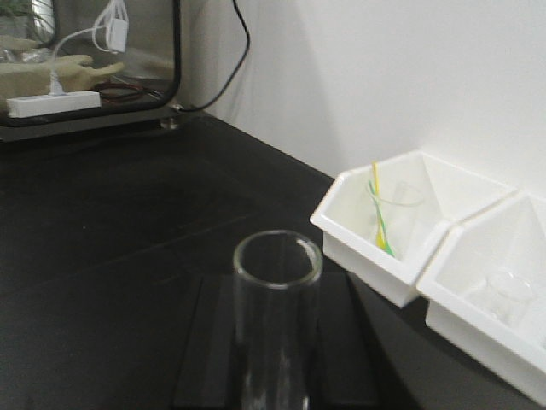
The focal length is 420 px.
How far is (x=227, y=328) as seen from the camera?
0.300ft

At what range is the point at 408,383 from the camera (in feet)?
0.224

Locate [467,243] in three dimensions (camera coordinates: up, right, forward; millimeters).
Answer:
(-59, 224, 486)

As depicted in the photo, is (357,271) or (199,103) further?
(199,103)

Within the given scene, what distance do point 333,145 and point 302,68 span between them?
0.170m

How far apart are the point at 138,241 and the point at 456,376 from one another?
0.589 meters

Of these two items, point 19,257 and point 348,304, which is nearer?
point 348,304

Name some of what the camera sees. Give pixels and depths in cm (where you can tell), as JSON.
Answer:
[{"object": "power strip", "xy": [51, 102], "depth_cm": 84.2}, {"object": "clear glass test tube", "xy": [277, 317]}]

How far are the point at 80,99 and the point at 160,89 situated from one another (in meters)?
0.173

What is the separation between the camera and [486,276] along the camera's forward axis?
0.539m

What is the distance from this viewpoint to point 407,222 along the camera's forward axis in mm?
580

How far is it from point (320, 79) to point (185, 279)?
0.477 metres

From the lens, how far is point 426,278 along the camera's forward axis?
0.469 meters

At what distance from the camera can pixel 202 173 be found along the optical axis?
0.854m

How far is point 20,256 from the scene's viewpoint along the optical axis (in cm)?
55.2

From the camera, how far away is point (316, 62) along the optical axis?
0.819 metres

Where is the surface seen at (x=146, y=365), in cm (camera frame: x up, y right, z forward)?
(-3.2, -2.3, 7.9)

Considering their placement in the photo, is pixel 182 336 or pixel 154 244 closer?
pixel 182 336
